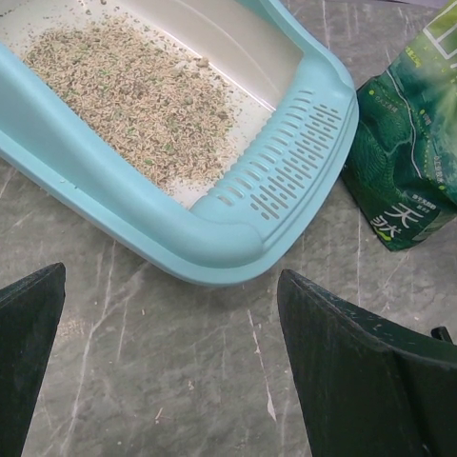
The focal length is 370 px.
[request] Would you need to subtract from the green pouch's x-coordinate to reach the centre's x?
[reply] yes
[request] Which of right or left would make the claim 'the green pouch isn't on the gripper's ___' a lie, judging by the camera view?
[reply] right
